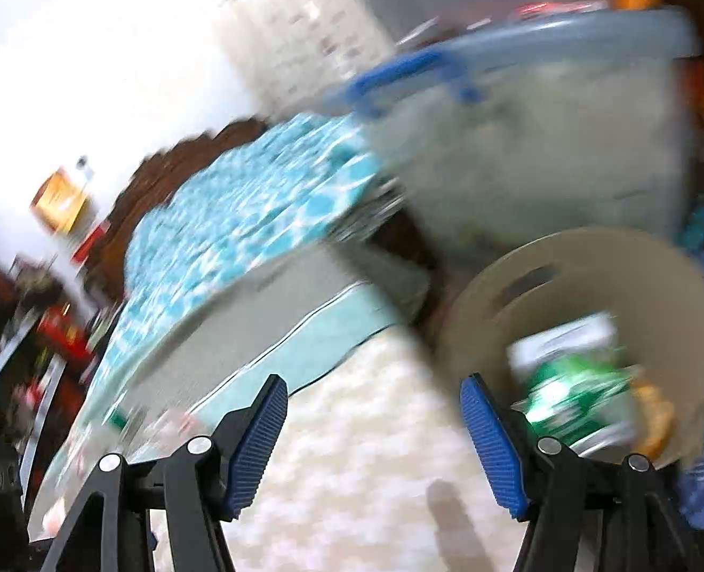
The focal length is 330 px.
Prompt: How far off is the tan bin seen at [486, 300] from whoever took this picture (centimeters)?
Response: 27.0 centimeters

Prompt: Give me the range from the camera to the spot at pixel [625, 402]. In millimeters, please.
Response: 165 millimeters

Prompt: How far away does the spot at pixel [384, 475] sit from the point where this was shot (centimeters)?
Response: 16.6 centimeters

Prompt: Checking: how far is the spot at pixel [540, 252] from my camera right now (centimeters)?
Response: 26.3 centimeters

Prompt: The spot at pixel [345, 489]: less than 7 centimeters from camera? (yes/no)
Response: no

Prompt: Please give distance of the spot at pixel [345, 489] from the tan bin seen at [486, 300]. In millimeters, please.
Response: 192 millimeters

